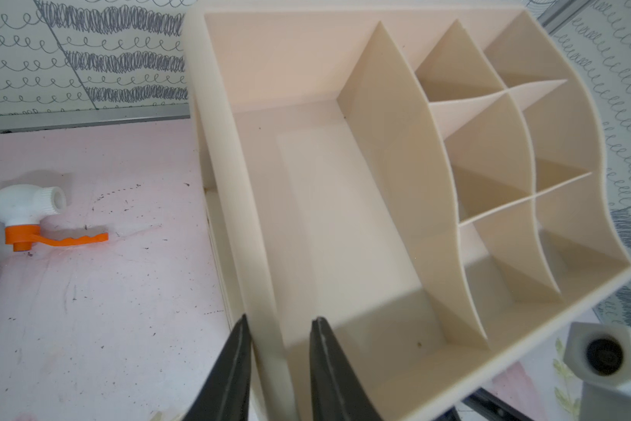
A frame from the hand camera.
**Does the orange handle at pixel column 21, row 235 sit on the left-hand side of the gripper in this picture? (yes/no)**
Yes.

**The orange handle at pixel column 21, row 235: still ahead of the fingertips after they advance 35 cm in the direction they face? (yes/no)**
No.

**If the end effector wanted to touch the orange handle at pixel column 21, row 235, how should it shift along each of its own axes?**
Left 27.6 cm; down 7.8 cm; forward 16.1 cm.

